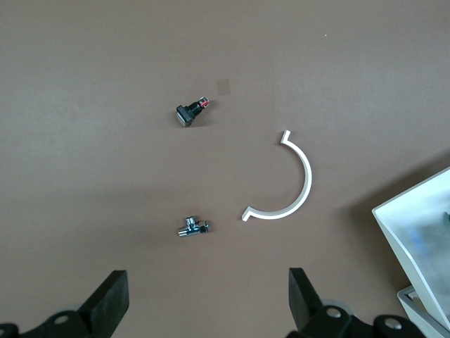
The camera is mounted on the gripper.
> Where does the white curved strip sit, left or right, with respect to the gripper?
Right.
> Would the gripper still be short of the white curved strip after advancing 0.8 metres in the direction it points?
No.
